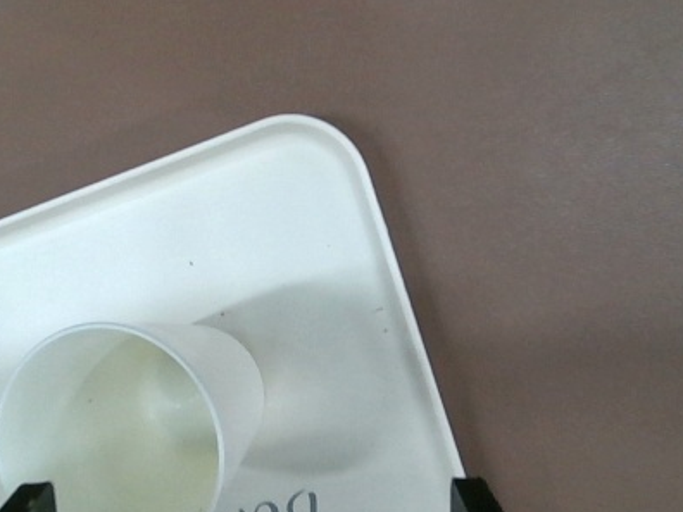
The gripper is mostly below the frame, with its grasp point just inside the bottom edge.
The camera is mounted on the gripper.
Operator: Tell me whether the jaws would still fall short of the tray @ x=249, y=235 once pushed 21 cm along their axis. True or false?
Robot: false
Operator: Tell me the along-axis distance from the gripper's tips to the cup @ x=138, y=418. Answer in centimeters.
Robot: 12.3
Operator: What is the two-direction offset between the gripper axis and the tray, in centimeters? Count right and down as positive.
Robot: -0.8, -5.1
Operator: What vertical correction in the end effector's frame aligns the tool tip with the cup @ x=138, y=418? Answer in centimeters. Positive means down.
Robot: 2.9
